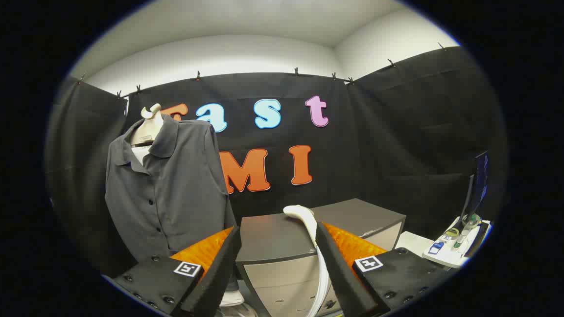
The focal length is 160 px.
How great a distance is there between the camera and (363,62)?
1.344 meters

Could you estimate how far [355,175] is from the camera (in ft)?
4.565

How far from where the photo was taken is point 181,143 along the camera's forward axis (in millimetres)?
408

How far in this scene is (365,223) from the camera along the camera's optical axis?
444 millimetres

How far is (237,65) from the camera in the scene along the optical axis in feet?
4.332

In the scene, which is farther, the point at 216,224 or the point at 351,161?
the point at 351,161

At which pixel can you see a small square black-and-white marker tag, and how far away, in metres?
[187, 268], 0.054 metres

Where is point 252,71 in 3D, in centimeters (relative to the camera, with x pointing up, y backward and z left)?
(100.0, -135.5, 28.1)

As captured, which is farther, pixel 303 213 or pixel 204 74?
pixel 204 74

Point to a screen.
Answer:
(480,178)

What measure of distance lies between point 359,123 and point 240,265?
152.6 cm

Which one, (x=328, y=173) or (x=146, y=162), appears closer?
(x=146, y=162)

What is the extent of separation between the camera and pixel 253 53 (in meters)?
1.397

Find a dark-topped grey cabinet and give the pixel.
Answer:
[277,259]

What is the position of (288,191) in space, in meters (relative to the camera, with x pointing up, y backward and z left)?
(-0.293, -1.218, -0.052)

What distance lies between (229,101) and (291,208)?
1.025 metres

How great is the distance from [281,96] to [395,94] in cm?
97.4

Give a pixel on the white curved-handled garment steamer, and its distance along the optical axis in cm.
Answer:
(304, 217), 49.9 cm

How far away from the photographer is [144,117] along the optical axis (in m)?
0.385

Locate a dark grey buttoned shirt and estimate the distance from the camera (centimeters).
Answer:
(164, 186), 36.7 centimeters

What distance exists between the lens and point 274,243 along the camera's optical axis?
1.329 feet

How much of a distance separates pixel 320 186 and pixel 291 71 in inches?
54.16

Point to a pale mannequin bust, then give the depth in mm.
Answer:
(149, 127), 389 mm
